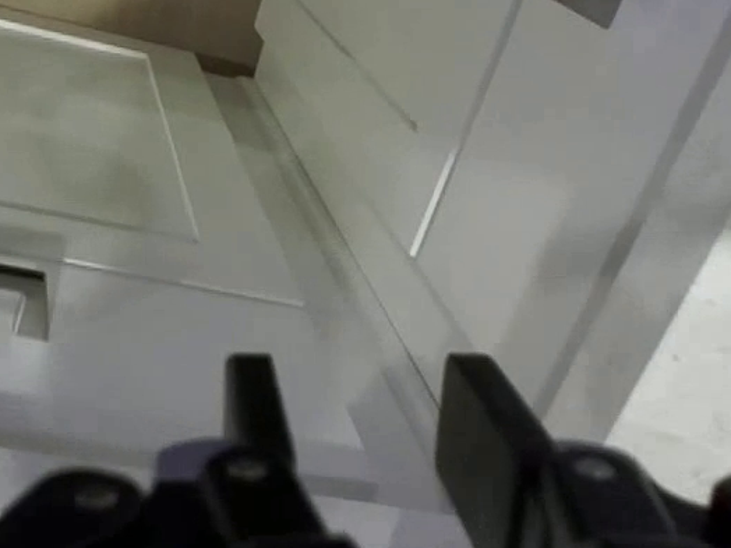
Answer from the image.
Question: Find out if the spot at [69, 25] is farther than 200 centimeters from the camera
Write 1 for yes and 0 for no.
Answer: 0

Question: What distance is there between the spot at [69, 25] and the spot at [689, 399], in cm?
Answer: 85.4 centimeters.

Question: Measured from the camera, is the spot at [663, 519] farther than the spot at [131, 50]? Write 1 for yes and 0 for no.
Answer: 0

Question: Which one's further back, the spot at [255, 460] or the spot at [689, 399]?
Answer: The spot at [689, 399].

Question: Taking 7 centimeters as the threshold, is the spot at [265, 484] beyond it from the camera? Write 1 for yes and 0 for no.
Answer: 1

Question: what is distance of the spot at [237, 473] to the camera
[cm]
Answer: 12.4 centimeters.

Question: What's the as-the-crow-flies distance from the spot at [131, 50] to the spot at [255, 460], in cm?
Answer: 96.3 centimeters.

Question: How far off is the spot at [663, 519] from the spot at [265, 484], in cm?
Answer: 4.5 centimeters.

